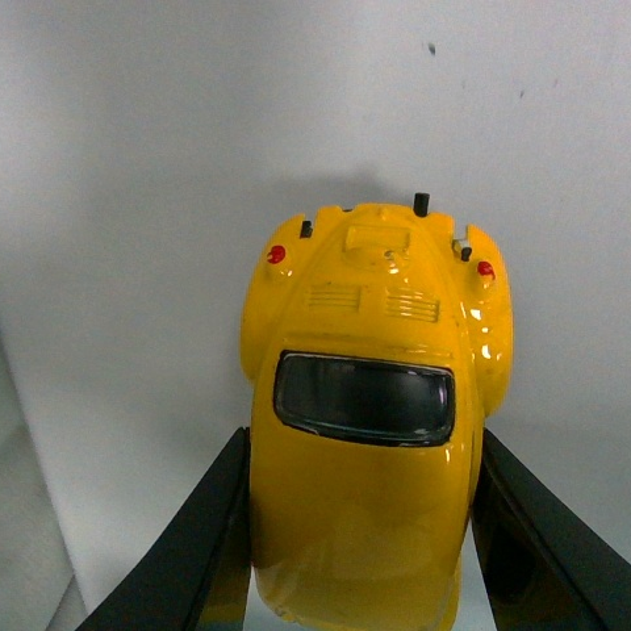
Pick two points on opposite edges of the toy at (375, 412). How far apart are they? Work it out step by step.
True size ≈ 3.8 cm
Edge pixels: (253, 412), (490, 412)
Size in pixels = 490 − 253 = 237 px
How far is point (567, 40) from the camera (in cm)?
8.7
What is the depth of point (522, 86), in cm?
9.1
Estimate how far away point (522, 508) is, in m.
0.074
